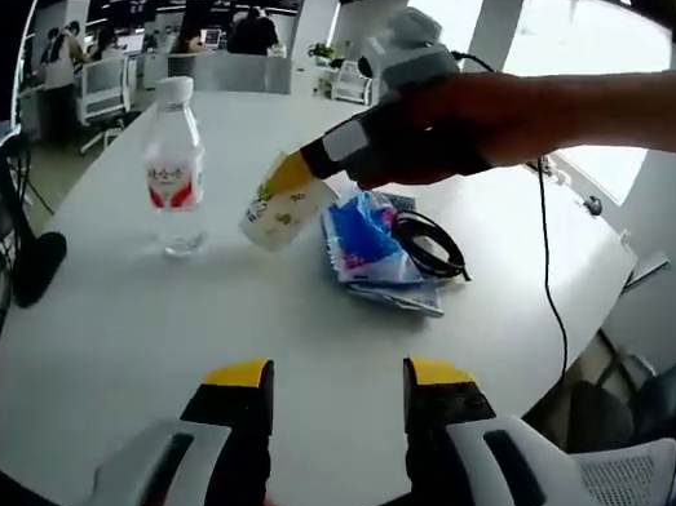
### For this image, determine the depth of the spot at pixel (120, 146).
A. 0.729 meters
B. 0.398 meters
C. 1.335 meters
B

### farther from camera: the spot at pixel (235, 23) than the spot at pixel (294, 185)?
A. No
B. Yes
B

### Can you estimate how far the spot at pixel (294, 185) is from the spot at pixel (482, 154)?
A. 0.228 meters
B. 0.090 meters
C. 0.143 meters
C

